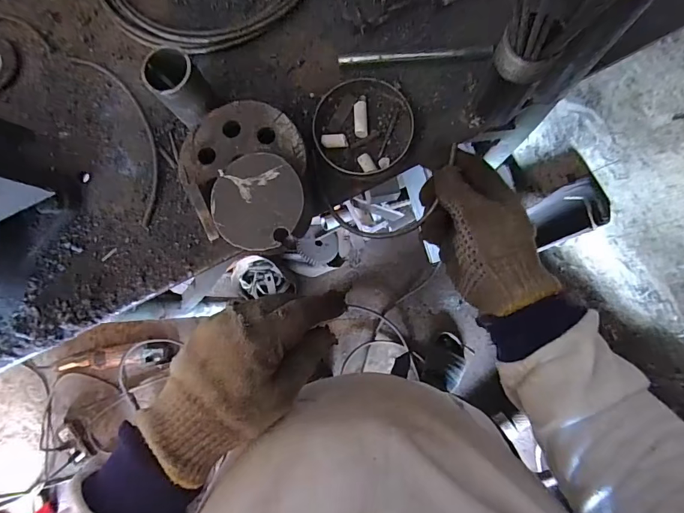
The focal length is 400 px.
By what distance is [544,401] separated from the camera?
0.299m

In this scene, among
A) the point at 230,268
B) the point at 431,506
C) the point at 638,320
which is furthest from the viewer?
the point at 230,268

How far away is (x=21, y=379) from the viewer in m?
1.295

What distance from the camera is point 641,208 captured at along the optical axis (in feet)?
2.336

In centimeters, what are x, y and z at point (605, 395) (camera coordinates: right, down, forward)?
(18.1, 9.6, 27.6)

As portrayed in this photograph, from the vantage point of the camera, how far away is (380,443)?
248mm

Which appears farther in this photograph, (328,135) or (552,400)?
(328,135)

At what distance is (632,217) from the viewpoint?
74.6cm

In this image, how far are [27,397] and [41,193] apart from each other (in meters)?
1.322

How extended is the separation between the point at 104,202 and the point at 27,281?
0.099 metres

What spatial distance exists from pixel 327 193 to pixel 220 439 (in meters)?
0.218

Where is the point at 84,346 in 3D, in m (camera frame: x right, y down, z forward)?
(-0.827, 0.290, 1.293)

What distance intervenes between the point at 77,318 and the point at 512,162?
1.007 m

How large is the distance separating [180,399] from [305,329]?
0.096 metres

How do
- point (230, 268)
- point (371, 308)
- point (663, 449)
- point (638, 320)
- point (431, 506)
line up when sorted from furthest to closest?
point (371, 308) > point (230, 268) > point (638, 320) > point (663, 449) > point (431, 506)

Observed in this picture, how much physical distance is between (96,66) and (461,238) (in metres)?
0.397

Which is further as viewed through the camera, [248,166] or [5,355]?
[5,355]

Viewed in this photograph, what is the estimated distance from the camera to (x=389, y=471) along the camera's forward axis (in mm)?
235

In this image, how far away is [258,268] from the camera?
1175 millimetres

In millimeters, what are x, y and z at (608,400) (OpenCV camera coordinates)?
(183, 99, 276)

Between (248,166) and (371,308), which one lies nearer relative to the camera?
(248,166)

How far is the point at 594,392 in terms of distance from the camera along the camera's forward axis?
27.7cm

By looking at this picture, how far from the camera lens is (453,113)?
1.230 feet
